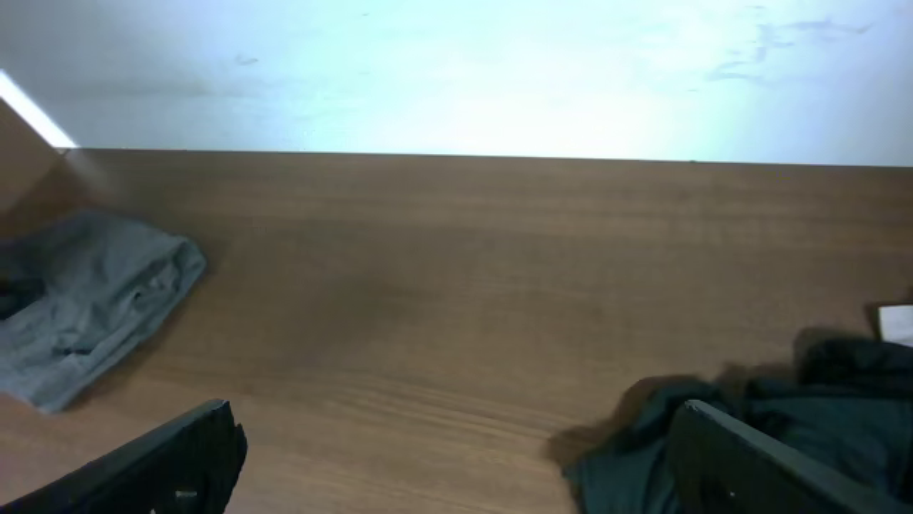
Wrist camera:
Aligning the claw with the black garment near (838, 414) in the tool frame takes 31.2 cm right and 20.1 cm down.
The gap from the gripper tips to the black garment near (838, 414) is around 43.0 cm.
